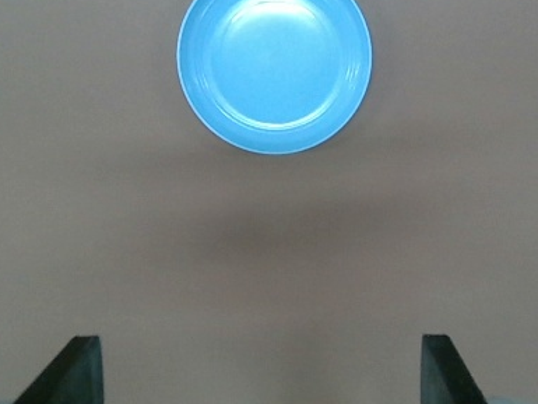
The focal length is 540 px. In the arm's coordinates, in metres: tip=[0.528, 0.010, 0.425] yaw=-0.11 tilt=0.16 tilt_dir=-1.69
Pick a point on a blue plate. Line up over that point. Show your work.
Blue plate: at (273, 37)
Spot straight below the gripper: (288, 102)
Error right in the picture: about -0.014 m
Error up in the picture: about 0.069 m
Picture right, in the arm's axes = (cos(yaw), sin(yaw)) = (cos(-0.11), sin(-0.11)) = (0.994, -0.110)
Picture up, in the arm's axes = (-sin(yaw), cos(yaw)) = (0.110, 0.994)
Move = error right * picture right + error up * picture up = -0.014 * (0.994, -0.110) + 0.069 * (0.110, 0.994) = (-0.006, 0.070) m
New position = tip + move = (0.528, 0.010) + (-0.006, 0.070) = (0.522, 0.080) m
Distance to move = sqrt((-0.006)^2 + 0.070^2) = 0.070 m
Lined up before the move (within 0.02 m)? 0.070 >= 0.02, so no
